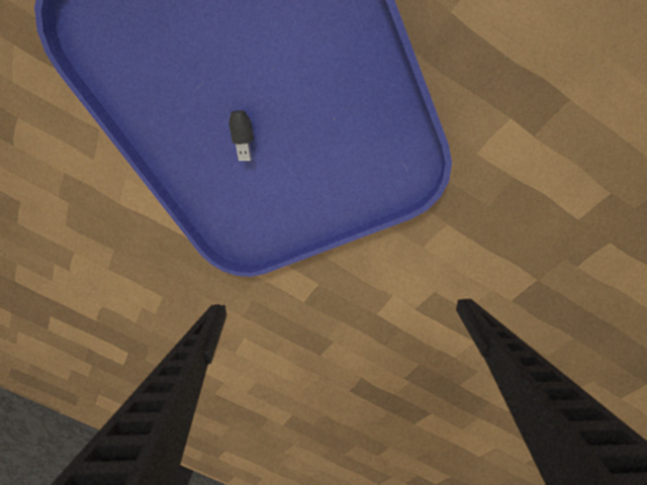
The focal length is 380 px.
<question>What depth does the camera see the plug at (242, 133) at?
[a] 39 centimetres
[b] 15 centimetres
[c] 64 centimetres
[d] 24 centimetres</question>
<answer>d</answer>
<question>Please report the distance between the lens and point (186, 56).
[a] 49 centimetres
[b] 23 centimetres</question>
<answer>b</answer>
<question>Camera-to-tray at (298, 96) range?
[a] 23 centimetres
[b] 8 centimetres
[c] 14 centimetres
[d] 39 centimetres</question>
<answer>a</answer>
